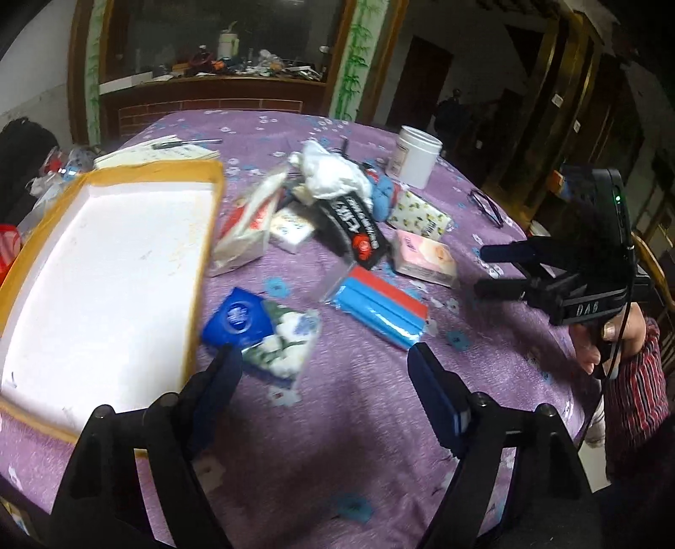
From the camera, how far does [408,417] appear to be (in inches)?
6.98

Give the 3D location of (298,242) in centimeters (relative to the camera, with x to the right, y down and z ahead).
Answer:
(-2.6, -3.5, 26.7)

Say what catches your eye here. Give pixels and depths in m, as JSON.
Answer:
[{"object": "red-and-blue wrapped soft packet", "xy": [379, 305], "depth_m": 0.216}, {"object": "crumpled white cloth", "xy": [333, 175], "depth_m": 0.245}, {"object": "pink tissue pack", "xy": [426, 260], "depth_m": 0.276}, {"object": "white plastic jar", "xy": [416, 156], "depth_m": 0.419}, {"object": "blue-and-floral plastic tissue pack", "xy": [265, 333], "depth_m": 0.177}]

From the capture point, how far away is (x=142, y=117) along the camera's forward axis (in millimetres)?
875

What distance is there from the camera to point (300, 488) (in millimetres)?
129

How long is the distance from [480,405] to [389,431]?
0.419ft

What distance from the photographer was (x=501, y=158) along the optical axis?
1990mm

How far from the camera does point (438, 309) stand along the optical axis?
0.877 feet

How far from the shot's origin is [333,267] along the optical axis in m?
0.28

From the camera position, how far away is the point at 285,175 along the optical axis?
24.0 cm

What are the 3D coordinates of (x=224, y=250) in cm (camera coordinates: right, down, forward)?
(-8.3, -2.2, 20.5)

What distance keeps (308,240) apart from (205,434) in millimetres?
236

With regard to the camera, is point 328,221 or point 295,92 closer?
point 328,221

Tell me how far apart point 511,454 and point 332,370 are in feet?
0.66

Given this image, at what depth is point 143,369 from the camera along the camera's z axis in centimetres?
15.4

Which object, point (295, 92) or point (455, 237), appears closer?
point (455, 237)

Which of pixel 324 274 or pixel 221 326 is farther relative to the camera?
pixel 324 274

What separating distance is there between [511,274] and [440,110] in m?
3.30
